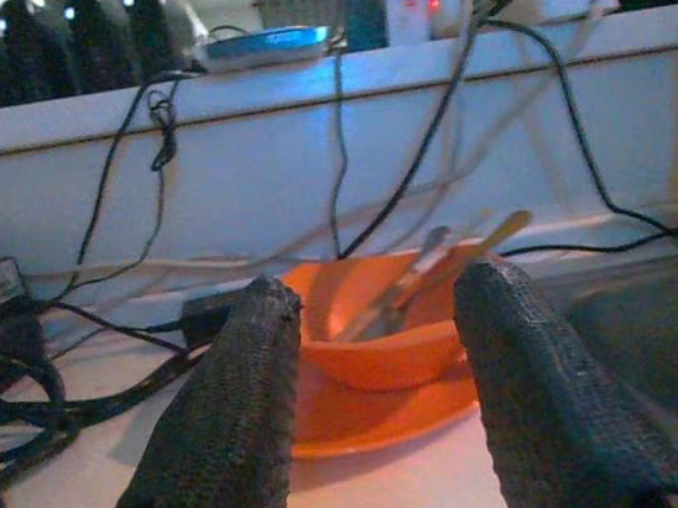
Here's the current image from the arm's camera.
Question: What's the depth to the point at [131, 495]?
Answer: 57 mm

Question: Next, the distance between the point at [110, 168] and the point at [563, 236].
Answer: 452 mm

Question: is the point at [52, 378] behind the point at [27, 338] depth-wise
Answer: no

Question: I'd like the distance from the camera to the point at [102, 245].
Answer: 476 mm

